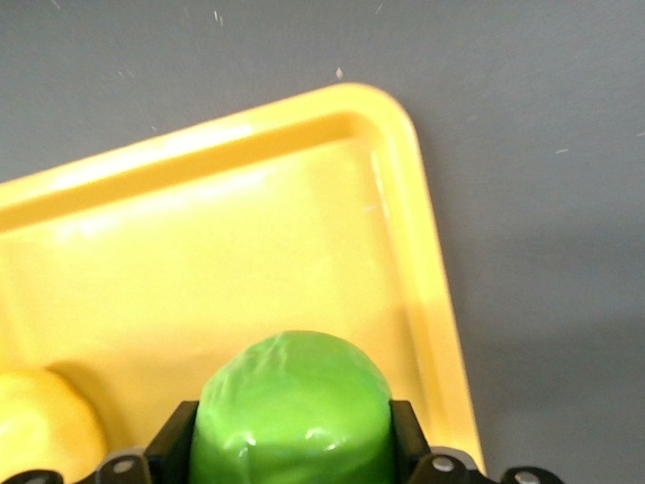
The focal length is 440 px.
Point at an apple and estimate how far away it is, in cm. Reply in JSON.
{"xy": [292, 439], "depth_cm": 12.0}
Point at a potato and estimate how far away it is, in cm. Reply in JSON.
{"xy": [33, 426], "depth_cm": 25.8}
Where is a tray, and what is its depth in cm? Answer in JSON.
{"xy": [211, 259], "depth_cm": 26.4}
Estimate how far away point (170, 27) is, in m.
0.25
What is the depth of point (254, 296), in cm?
26.5
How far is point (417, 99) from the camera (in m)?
0.24
